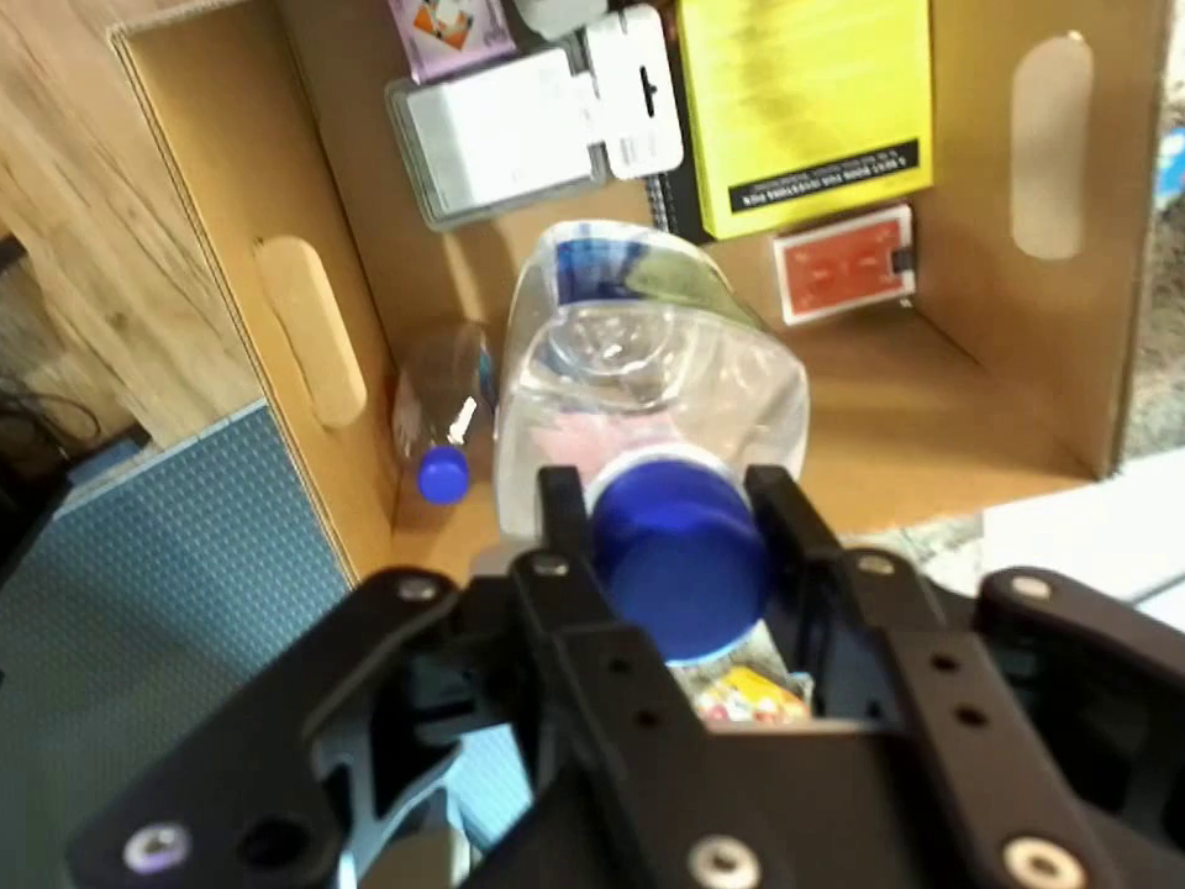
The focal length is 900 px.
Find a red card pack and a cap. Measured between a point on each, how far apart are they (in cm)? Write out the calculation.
Red card pack: at (842, 263), depth ≈ 63.4 cm
Cap: at (679, 563), depth ≈ 15.2 cm
Offset across the image ≈ 25.4 cm
Depth offset = 63.4 − 15.2 = 48.2 cm
Distance = √(offset across the image² + depth offset²) = √(25.4² + 48.2²) = 54.5 cm
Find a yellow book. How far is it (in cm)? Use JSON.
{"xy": [807, 88], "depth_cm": 55.2}
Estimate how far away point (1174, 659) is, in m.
0.106
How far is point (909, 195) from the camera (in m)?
0.615
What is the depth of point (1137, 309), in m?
0.400
